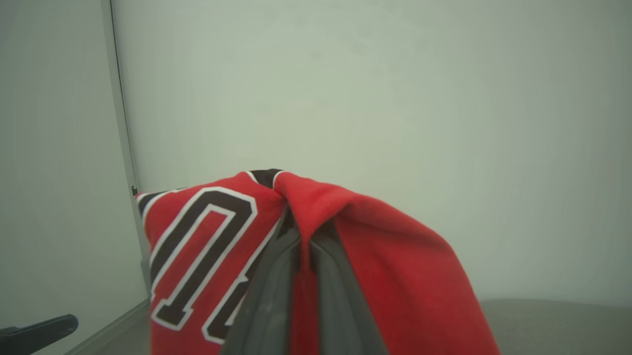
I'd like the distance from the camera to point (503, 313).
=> approximately 17 in
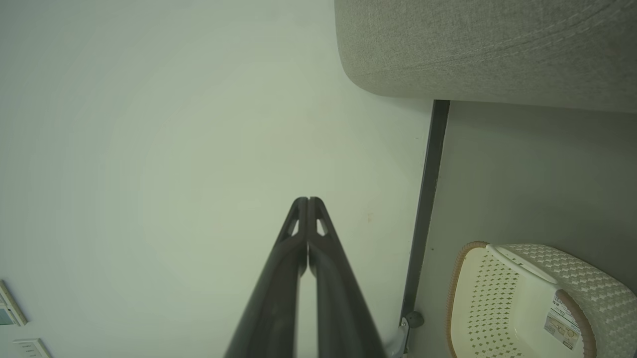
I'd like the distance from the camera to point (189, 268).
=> approximately 28 in
